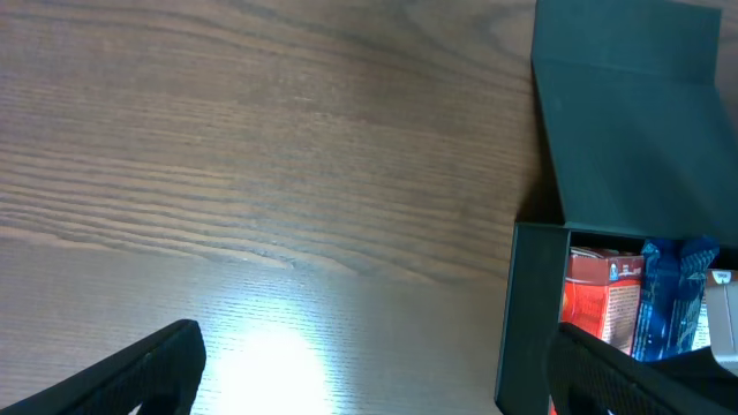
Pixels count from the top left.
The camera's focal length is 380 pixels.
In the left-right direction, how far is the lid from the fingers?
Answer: right 24.5 centimeters
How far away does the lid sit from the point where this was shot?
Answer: 33.4 centimeters
